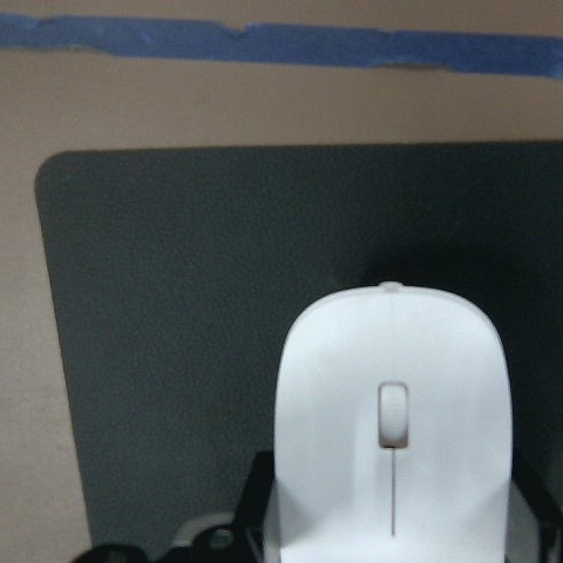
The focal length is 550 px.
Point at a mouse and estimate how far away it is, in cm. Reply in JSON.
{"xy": [394, 428], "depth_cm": 13.4}
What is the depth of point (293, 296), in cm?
16.1
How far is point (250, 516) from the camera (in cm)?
11.9
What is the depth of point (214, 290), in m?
0.162
